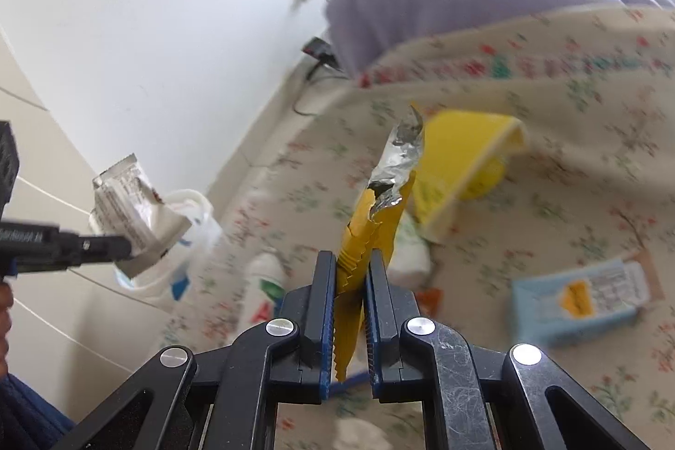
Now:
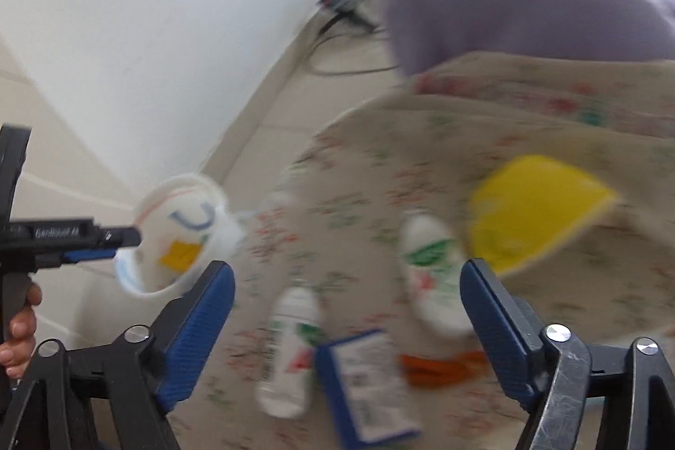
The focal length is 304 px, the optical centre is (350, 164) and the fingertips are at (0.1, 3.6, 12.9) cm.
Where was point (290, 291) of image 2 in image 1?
[257, 256]
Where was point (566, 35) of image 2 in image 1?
[468, 11]
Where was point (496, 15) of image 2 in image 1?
[412, 10]
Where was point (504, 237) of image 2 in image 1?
[432, 183]
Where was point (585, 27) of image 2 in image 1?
[483, 0]
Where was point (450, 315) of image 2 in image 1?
[396, 262]
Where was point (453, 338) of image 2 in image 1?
[402, 280]
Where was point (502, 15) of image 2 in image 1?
[416, 8]
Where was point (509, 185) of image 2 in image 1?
[429, 137]
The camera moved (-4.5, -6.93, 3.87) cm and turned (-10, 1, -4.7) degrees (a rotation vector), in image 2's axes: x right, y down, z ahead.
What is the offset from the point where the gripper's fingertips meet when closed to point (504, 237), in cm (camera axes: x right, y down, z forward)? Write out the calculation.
Match in image 1: (432, 183)
Lens distortion: too large to triangulate
Depth by eye ≈ 18.1 cm
Right of the camera ≈ 10.3 cm
Down from the camera ≈ 4.9 cm
From the fingertips = (right, down, depth) - fingertips = (10.3, 4.9, 18.1) - (0.1, 3.6, 12.9) = (10.2, 1.3, 5.2) cm
Would the fingertips close on that exact spot? no
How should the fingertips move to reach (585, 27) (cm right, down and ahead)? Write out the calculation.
Match in image 1: (483, 0)
Lens distortion: too large to triangulate
Depth by eye ≈ 15.6 cm
Right of the camera ≈ 17.2 cm
Down from the camera ≈ -10.1 cm
From the fingertips = (right, down, depth) - fingertips = (17.2, -10.1, 15.6) - (0.1, 3.6, 12.9) = (17.1, -13.7, 2.7) cm
Would the fingertips close on that exact spot? no
